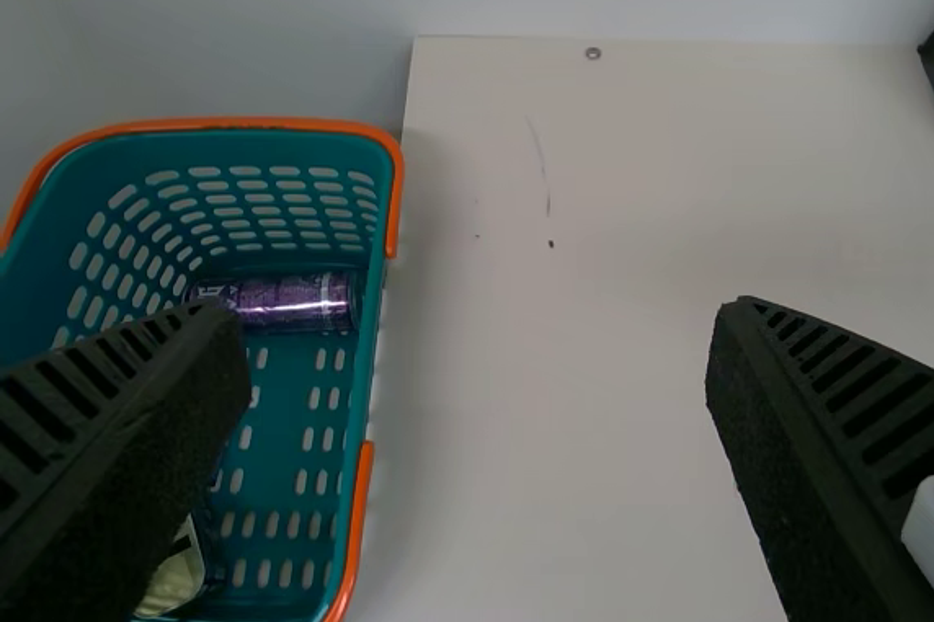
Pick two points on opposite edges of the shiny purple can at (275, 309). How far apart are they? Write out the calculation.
Actual span ≈ 4.9 cm
Opposite edges: (274, 278), (276, 332)
Span in pixels = √((276 − 274)² + (332 − 278)²) = 54 px
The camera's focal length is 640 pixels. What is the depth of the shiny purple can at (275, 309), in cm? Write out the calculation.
Distance from the camera = focal length × actual span ÷ span in pixels = 640 × 4.9 ÷ 54 = 58.1 cm
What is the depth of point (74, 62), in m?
0.624
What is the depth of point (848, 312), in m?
0.480
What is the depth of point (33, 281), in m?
0.443
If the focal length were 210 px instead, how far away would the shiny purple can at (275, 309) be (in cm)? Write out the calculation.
Distance from the camera = focal length × actual span ÷ span in pixels = 210 × 4.9 ÷ 54 = 19.1 cm
